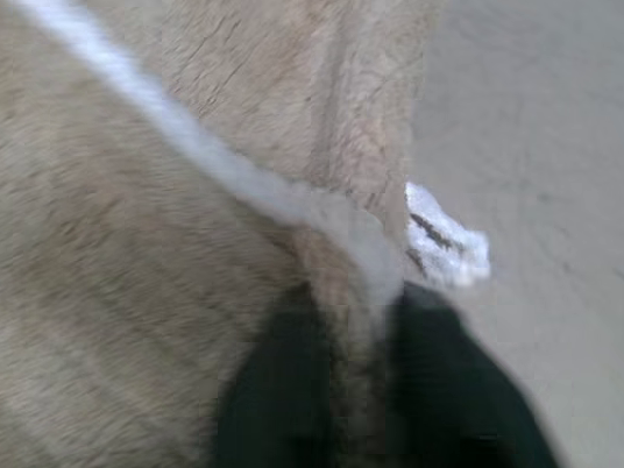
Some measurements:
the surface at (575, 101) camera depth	20.3 centimeters
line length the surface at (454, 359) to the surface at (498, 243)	7.9 centimeters
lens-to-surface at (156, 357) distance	8.8 centimeters
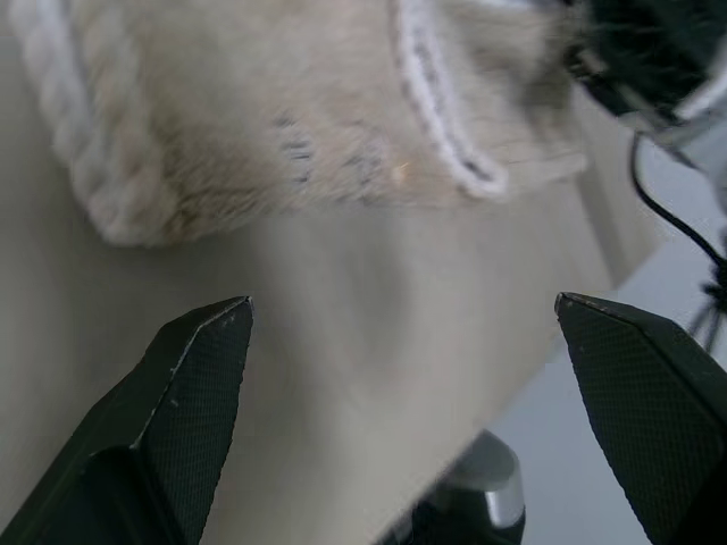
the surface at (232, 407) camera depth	8.7 centimeters
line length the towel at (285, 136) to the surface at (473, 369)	13.1 centimeters
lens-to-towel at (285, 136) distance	12.4 centimeters
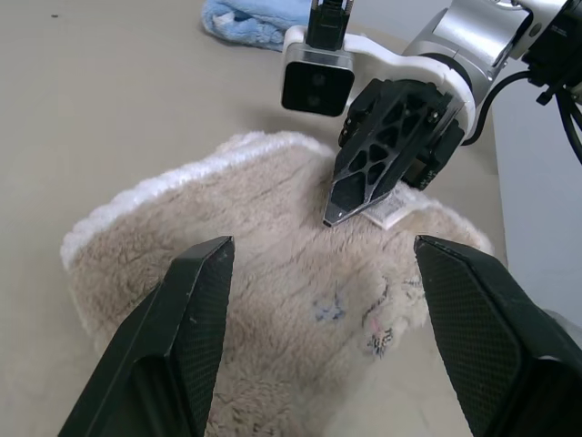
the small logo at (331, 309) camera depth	12.6 centimeters
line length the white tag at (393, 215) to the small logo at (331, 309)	6.9 centimeters
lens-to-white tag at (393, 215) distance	17.5 centimeters
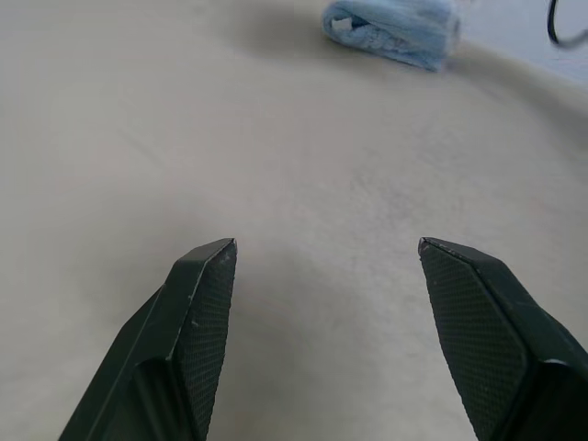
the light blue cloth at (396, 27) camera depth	36.6 centimeters
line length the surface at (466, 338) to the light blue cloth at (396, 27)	37.3 centimeters
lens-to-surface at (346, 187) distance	22.7 centimeters
